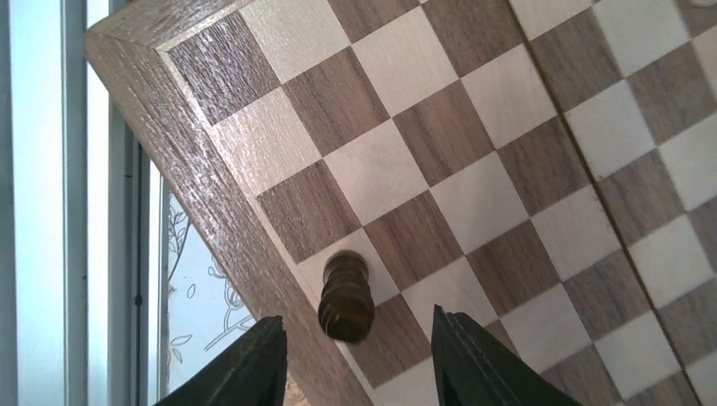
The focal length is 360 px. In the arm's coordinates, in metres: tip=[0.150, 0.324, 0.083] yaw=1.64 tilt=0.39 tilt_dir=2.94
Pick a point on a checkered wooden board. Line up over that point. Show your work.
Checkered wooden board: at (446, 134)
Spot straight below the gripper: (367, 335)
Error right in the picture ~ 0.036 m
Error up in the picture ~ 0.058 m
Picture right, in the arm's axes = (cos(yaw), sin(yaw)) = (cos(1.64), sin(1.64)) = (-0.069, 0.998)
Picture up, in the arm's axes = (-sin(yaw), cos(yaw)) = (-0.998, -0.069)
Move = error right * picture right + error up * picture up = 0.036 * (-0.069, 0.998) + 0.058 * (-0.998, -0.069) = (-0.060, 0.032) m
Target = tip + move = (0.150, 0.324) + (-0.060, 0.032) = (0.090, 0.356) m
Distance to move = sqrt((-0.060)**2 + 0.032**2) = 0.068 m
Lined up before moving (within 0.02 m)? 0.068 >= 0.02, so no
